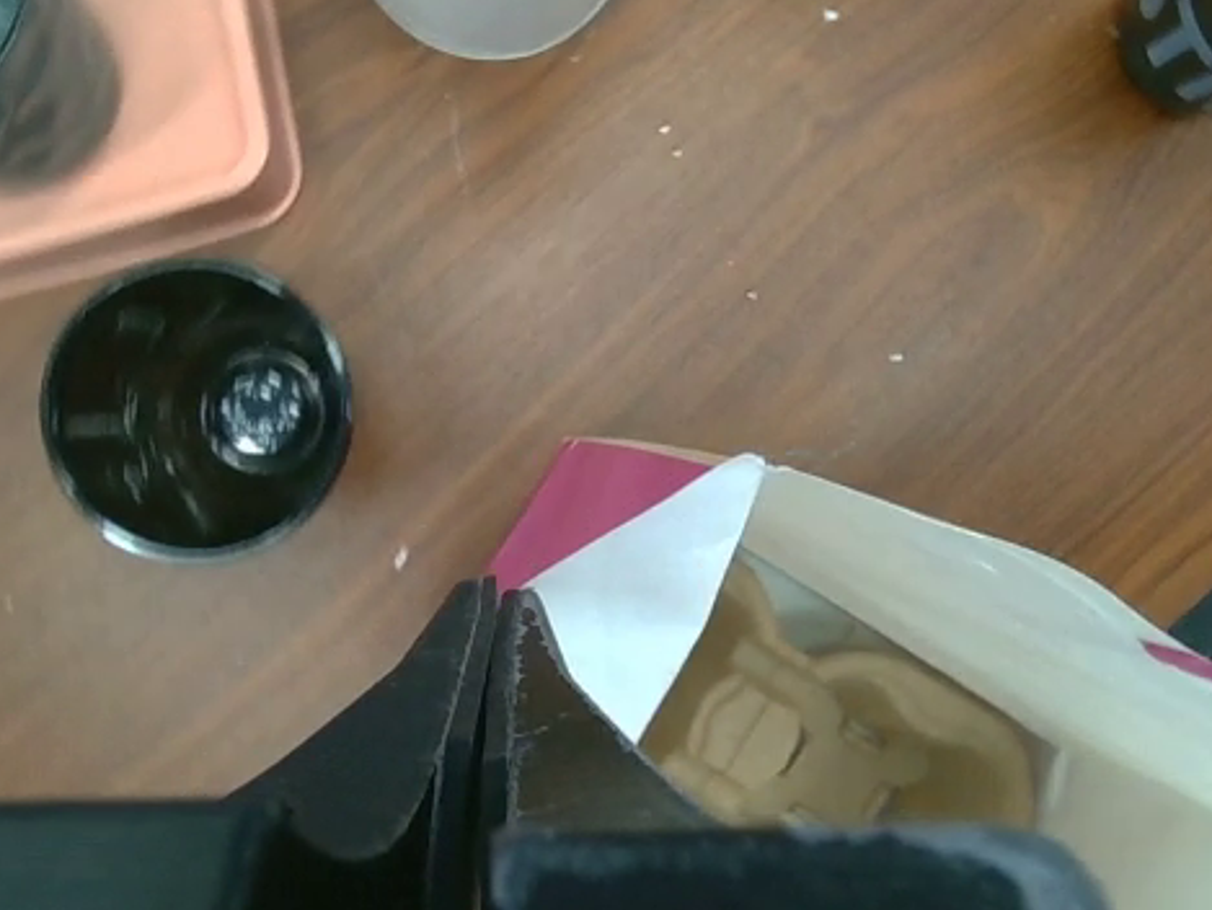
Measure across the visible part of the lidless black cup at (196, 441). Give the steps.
Physical span ≈ 8.8 cm
Edges: (196, 262), (196, 559)
Apparent span = 559 - 262 = 297 px
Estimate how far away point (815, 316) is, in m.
0.41
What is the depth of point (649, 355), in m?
0.40
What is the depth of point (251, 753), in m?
0.39
